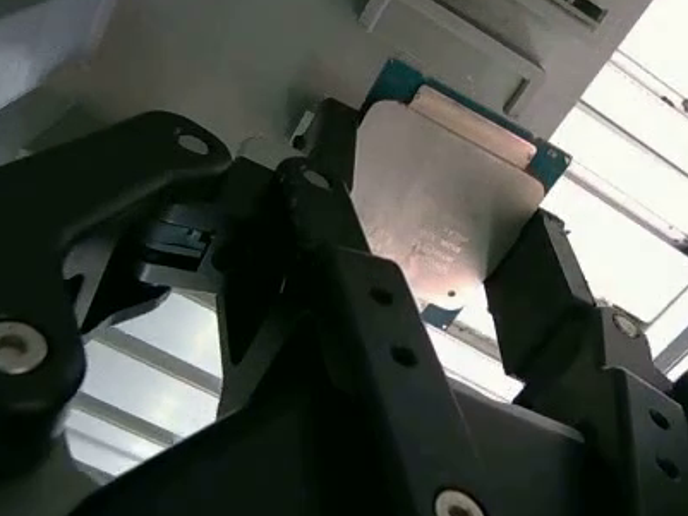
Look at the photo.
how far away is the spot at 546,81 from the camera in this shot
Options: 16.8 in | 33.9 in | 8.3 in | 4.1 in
8.3 in

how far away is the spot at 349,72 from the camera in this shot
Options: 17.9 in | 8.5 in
8.5 in

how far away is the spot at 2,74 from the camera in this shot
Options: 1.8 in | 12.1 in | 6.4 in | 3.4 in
6.4 in

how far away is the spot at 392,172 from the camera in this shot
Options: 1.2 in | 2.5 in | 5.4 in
5.4 in

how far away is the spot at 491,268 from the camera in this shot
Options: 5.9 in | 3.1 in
5.9 in

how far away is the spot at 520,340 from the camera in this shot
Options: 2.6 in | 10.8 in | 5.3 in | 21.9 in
5.3 in

